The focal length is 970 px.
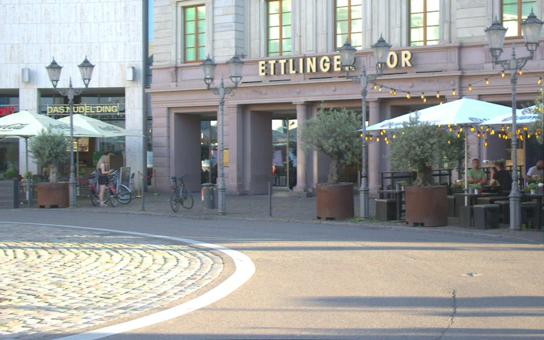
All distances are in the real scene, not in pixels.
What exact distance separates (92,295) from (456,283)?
425 cm

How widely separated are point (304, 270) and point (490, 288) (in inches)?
104

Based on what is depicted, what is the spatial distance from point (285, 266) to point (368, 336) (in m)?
4.94

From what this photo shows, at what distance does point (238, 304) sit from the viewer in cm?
963

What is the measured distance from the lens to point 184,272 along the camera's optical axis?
1212cm

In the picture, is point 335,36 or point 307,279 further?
point 335,36

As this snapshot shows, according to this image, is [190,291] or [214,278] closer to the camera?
[190,291]

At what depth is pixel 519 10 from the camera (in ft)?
100

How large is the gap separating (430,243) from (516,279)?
528 centimetres

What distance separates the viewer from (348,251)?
49.9 feet

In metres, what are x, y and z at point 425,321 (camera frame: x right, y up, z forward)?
(1.41, -1.39, 8.81)

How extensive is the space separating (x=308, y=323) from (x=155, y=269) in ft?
13.9

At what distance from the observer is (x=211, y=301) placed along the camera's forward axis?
9799 millimetres

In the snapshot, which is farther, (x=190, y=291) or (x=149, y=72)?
(x=149, y=72)

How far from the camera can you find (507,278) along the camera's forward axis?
11.9 m

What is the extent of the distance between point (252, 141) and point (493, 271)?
23.6 metres

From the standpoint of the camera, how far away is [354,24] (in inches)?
1356

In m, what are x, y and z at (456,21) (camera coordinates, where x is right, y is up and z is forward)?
(6.02, 4.65, 31.33)

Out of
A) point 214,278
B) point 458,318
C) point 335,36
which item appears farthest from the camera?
point 335,36

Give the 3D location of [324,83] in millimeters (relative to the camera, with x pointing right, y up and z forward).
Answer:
(1860, 2832, 33354)

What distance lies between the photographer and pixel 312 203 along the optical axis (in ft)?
101

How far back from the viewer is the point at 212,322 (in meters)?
8.67

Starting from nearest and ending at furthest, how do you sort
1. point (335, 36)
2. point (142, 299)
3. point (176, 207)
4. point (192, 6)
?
point (142, 299) < point (176, 207) < point (335, 36) < point (192, 6)
